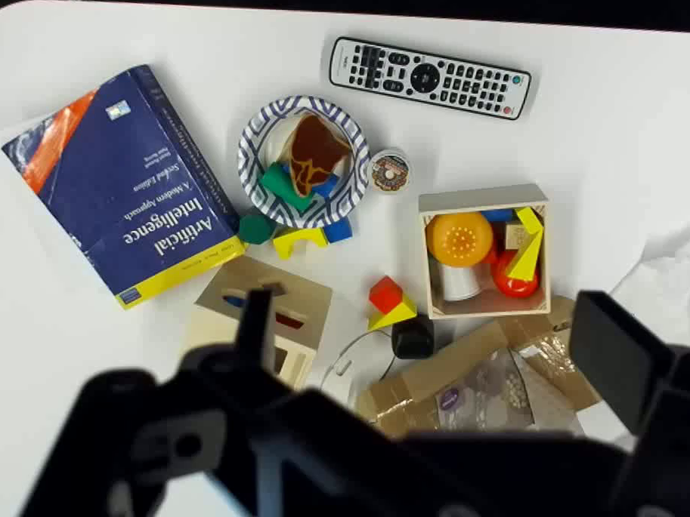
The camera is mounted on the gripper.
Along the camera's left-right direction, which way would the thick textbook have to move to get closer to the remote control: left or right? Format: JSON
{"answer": "right"}
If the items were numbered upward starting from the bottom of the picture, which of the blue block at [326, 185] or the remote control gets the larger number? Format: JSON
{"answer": "the remote control"}
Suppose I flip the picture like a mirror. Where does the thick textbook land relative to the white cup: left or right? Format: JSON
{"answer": "right"}
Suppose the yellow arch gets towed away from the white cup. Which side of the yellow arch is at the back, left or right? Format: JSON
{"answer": "right"}
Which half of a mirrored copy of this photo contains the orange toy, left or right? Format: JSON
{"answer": "left"}
